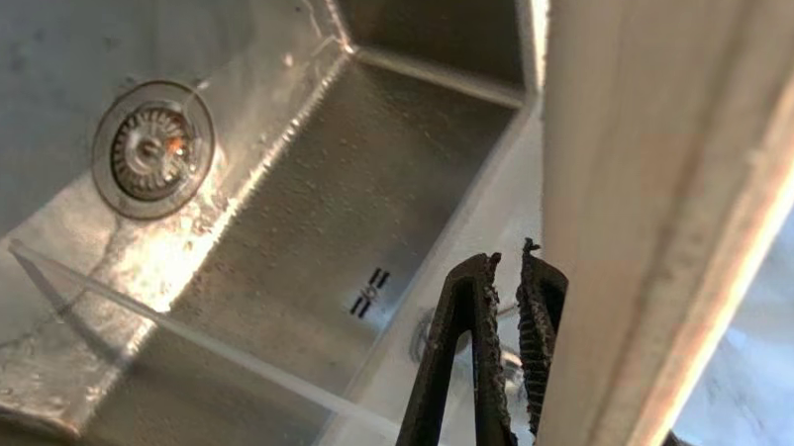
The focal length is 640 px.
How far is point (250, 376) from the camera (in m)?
0.528
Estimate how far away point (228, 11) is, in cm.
50.1
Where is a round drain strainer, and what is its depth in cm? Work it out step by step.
Location: (153, 139)
Edge pixels: (153, 82), (153, 218)
Apparent size = 218 − 82 = 136 px
True size ≈ 10.7 cm
Distance from the camera = focal length × true size ÷ apparent size = 640 × 10.7 ÷ 136 = 50.4 cm
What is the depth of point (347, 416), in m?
0.514
